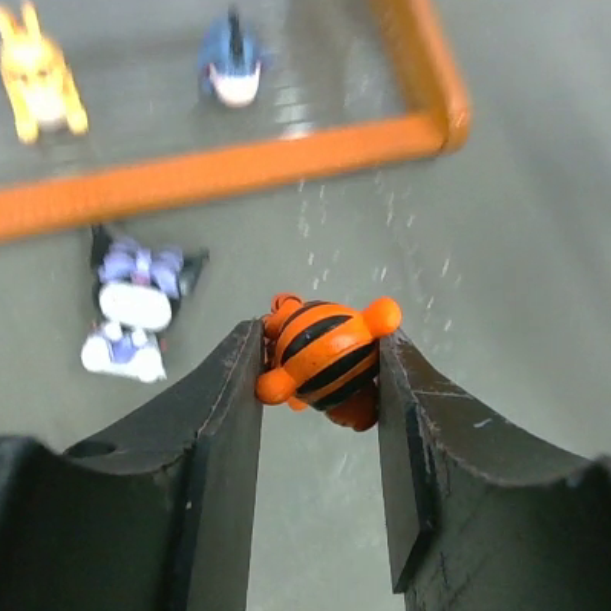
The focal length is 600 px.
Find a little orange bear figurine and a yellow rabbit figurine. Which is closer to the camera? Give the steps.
Little orange bear figurine: at (323, 343), depth ≈ 12.5 cm
Yellow rabbit figurine: at (37, 75), depth ≈ 23.0 cm
Compare the depths: 12.5 < 23.0
Closer to the camera: little orange bear figurine
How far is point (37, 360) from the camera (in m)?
0.254
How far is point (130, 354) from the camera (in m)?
0.237
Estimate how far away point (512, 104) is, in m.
0.346
